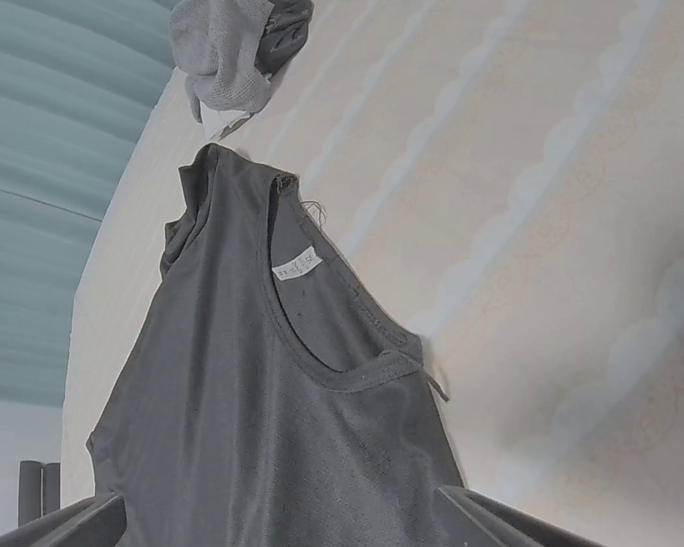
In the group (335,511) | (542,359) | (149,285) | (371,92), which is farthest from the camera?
(149,285)

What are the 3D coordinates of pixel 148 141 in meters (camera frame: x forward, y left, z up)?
(0.875, 0.547, 0.409)

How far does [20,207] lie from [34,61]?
665 mm

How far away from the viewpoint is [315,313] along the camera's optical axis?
212 mm

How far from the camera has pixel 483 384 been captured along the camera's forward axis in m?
0.138

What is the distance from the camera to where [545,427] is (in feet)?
0.380

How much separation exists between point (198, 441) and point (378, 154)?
26.4 cm

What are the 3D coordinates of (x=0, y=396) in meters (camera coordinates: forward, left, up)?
(1.521, 2.387, -0.797)

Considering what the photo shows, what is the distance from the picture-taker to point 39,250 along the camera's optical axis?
1282 mm

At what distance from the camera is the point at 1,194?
1.053m

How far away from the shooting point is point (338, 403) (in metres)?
0.176

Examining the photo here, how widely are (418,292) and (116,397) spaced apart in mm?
485

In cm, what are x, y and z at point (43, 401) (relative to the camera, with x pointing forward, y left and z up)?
(175.9, 217.9, -89.3)

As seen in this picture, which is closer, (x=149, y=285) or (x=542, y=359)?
(x=542, y=359)

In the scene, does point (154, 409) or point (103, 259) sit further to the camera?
point (103, 259)

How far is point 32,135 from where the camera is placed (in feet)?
3.382

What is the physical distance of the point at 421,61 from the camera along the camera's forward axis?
22.1cm

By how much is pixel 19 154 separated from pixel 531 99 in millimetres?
1748

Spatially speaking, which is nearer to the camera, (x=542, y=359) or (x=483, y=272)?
(x=542, y=359)

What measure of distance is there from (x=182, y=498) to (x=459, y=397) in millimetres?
258

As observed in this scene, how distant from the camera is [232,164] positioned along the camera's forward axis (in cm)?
32.0

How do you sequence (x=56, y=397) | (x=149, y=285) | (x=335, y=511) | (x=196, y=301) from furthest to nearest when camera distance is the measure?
(x=56, y=397), (x=149, y=285), (x=196, y=301), (x=335, y=511)

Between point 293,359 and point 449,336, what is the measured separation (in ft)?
0.328
